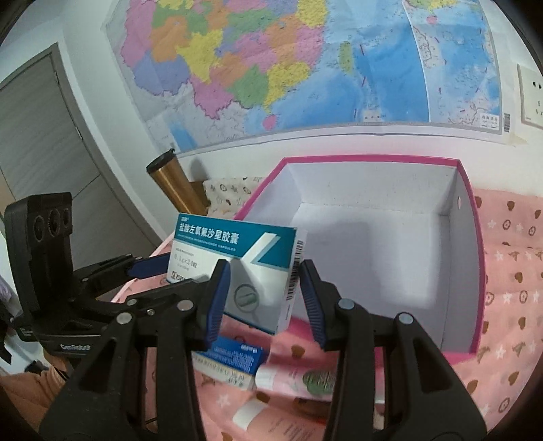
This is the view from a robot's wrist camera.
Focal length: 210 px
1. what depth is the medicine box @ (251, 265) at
12.4 cm
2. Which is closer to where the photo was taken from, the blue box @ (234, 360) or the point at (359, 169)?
The blue box @ (234, 360)
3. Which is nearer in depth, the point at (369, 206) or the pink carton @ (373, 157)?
The pink carton @ (373, 157)
